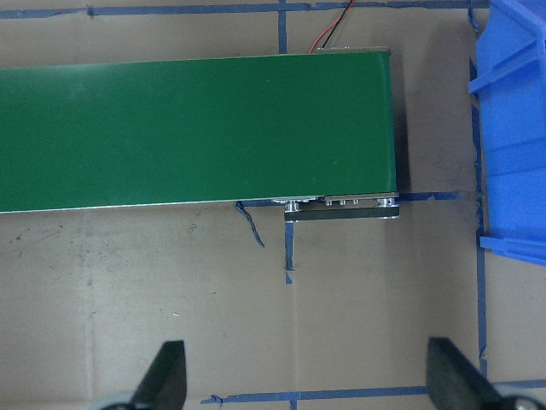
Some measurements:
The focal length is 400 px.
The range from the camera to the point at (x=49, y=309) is 18.9 in.
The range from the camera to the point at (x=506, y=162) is 17.4 in.
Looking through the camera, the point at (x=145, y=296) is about 19.0 in away.
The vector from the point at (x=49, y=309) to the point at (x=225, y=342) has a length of 8.6 in.
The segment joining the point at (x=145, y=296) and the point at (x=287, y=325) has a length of 7.0 in.
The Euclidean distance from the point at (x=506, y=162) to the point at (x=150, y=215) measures 16.4 in.
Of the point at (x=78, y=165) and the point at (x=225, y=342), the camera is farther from the point at (x=225, y=342).
